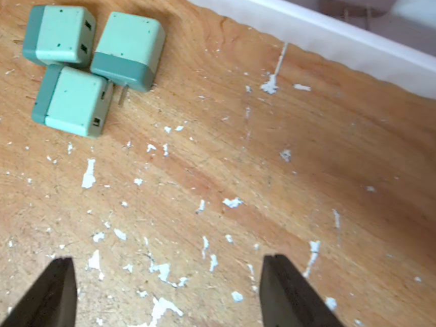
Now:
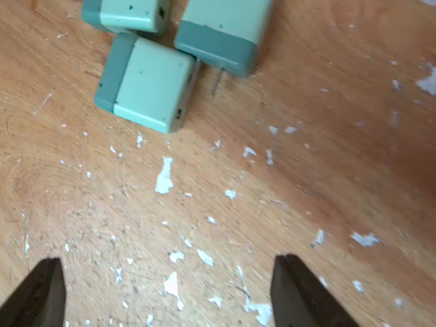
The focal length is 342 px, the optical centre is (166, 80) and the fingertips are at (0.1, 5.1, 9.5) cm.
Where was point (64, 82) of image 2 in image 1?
[10, 108]
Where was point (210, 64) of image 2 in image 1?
[118, 82]
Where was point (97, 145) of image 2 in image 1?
[36, 156]
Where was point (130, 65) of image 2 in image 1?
[57, 87]
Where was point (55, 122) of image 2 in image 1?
[2, 141]
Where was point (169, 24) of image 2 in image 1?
[90, 56]
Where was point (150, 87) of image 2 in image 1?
[72, 102]
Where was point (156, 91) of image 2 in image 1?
[77, 104]
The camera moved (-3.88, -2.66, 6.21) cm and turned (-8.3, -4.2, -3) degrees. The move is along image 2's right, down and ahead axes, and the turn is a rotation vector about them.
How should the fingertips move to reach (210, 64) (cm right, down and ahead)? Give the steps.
Same point in image 1: (118, 82)
Lens distortion: small
Without the rotation = (118, 82) rotated by (8.3, 4.2, 3) degrees = (144, 30)
Parallax in x = 144 - 210 = -66 px
Pixels from centre = 144 - 166 = -22 px
Depth = (focal length · move right - pixels from centre · move ahead) / parallax = (342 · (-3.88) - (-22) · 6.21) / (-66) = (-1326.96 - (-136.62)) / (-66) = -1190.34 / (-66) = 18.0 cm
Right of the camera = (x - centre x) · depth / focal length = (210 - 166) · 18.0 / 342 = 2.3 cm
Down from the camera = (y - centre y) · depth / focal length = (64 - 80) · 18.0 / 342 = -0.8 cm
Offset = (right, down, depth) - fingertips = (2.3, -0.8, 18.0) - (0.1, 5.1, 9.5) = (2.2, -5.9, 8.5) cm
Between the fingers? no
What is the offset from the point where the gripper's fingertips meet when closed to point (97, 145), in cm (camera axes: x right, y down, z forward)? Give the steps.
Same point in image 1: (36, 156)
Lens distortion: small
Without the rotation = (36, 156) rotated by (8.3, 4.2, 3) degrees = (64, 98)
Parallax in y = 98 - 145 = -47 px
Pixels from centre = 98 - 80 = 18 px
Depth = (focal length · move down - pixels from centre · move ahead) / parallax = (342 · (-2.66) - 18 · 6.21) / (-47) = (-909.72 - 111.78) / (-47) = -1021.5 / (-47) = 21.7 cm
Right of the camera ≈ -4.4 cm
Down from the camera ≈ 3.9 cm
Offset = (right, down, depth) - fingertips = (-4.4, 3.9, 21.7) - (0.1, 5.1, 9.5) = (-4.5, -1.2, 12.2) cm
Between the fingers? no
